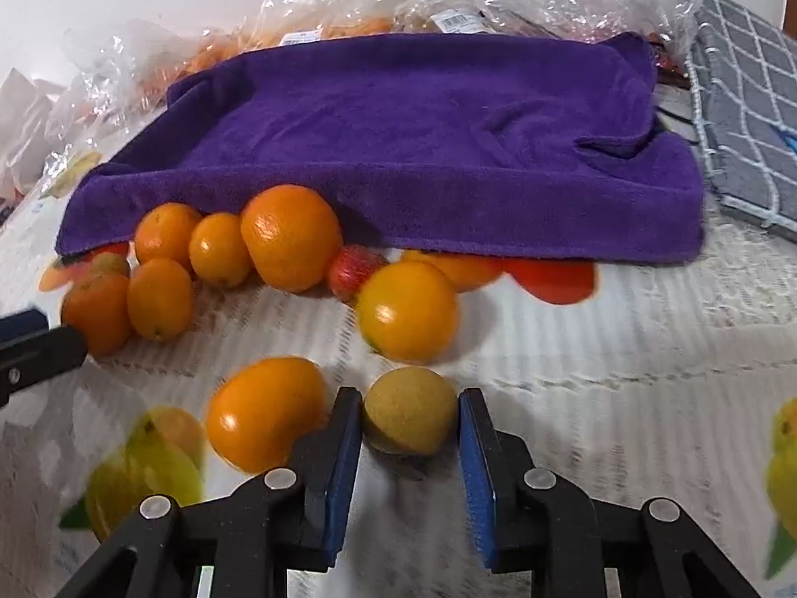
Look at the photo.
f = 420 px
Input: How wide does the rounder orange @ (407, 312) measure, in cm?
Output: about 3.4cm
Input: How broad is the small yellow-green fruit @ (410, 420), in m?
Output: about 0.025m
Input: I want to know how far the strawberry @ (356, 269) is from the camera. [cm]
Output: about 15.0cm
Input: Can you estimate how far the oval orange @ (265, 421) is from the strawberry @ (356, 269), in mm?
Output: about 65mm
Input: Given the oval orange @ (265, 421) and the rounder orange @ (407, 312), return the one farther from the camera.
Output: the rounder orange
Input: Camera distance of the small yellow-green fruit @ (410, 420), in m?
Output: about 0.103m
